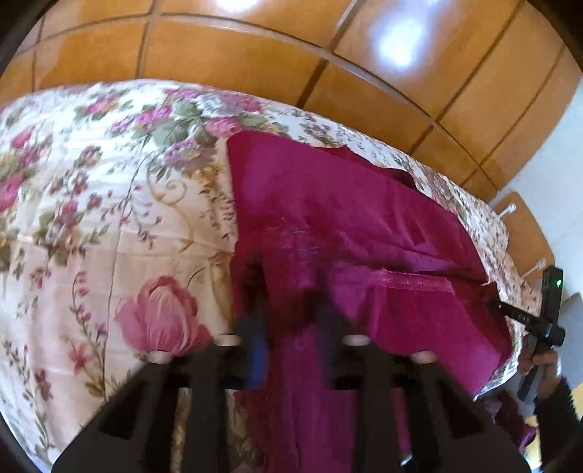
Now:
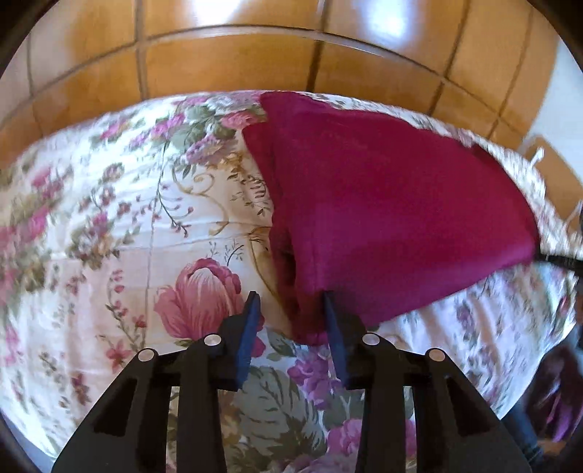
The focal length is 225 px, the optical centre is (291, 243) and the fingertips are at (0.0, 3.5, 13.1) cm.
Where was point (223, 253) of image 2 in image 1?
[185, 274]
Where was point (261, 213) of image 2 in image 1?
[226, 237]
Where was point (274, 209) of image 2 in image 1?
[240, 235]
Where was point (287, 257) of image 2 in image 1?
[246, 288]
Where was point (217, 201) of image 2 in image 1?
[185, 216]
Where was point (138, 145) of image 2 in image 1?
[120, 131]
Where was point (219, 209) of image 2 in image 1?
[185, 225]
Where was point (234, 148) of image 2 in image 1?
[212, 159]
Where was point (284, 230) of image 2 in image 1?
[251, 259]
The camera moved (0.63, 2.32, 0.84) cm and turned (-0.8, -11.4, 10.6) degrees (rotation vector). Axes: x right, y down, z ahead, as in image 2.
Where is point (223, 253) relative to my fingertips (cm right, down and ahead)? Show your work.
Same point in image 1: (185, 274)
Lens distortion: too large to triangulate
Estimated depth: about 14.8 cm
Right of the camera = (x - centre x) * depth / focal length = (223 - 291) * 14.8 / 225 = -4.5 cm
Down from the camera = (y - centre y) * depth / focal length = (253 - 243) * 14.8 / 225 = 0.7 cm
From the fingertips = (right, down, depth) - fingertips = (-4.5, 0.7, 14.8) - (0.0, 3.5, 13.1) = (-4.5, -2.8, 1.7) cm
Between the fingers? no
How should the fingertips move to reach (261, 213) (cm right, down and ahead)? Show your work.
Same point in image 1: (226, 237)
Lens distortion: small
Without the rotation = (226, 237) rotated by (0.8, 11.4, -10.6) degrees = (272, 242)
Parallax in y = 242 - 213 = 29 px
Pixels from centre = 242 - 243 = -1 px
Depth = (focal length * move down - pixels from centre * move ahead) / parallax = (225 * 2.32 - (-1) * 0.84) / 29 = (522 - (-0.84)) / 29 = 522.84 / 29 = 18.0 cm
Right of the camera = (x - centre x) * depth / focal length = (261 - 291) * 18.0 / 225 = -2.4 cm
Down from the camera = (y - centre y) * depth / focal length = (213 - 243) * 18.0 / 225 = -2.4 cm
From the fingertips = (right, down, depth) - fingertips = (-2.4, -2.4, 18.0) - (0.0, 3.5, 13.1) = (-2.4, -5.9, 4.9) cm
Between the fingers? no
